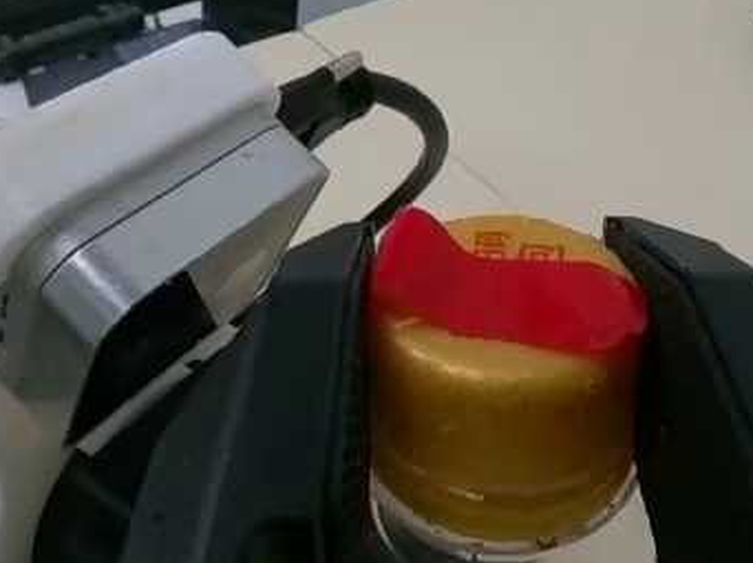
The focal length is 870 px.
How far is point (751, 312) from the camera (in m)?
0.072
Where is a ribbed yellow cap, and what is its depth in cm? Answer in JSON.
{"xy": [502, 398], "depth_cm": 7.7}
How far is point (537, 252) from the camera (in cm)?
9.4
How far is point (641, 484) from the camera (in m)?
0.083
